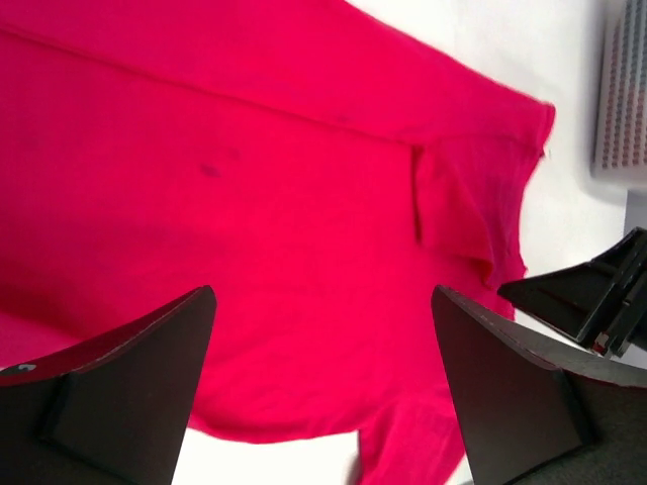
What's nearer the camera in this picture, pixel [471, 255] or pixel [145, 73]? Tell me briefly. That's pixel [145, 73].
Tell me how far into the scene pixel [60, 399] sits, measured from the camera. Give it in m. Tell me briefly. About 0.064 m.
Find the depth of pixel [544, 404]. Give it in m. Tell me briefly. Somewhere near 0.073 m.
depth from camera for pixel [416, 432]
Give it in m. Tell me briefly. About 0.395 m from the camera.
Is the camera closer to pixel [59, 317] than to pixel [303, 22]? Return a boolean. true
